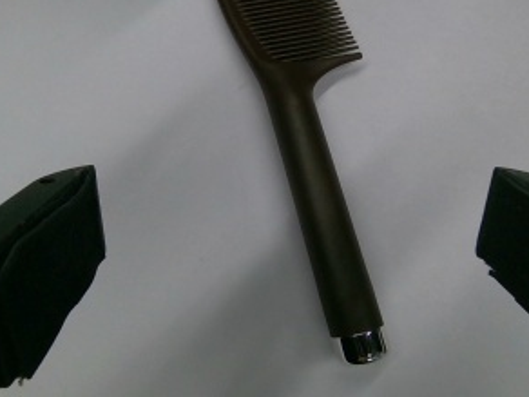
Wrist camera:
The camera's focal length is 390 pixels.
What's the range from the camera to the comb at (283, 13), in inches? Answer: About 6.7 inches from the camera.
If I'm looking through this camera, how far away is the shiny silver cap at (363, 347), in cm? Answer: Its depth is about 12.8 centimeters.
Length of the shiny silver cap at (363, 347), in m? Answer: Roughly 0.015 meters.
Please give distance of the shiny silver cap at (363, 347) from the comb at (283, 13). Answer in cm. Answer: Just about 13.6 centimeters.
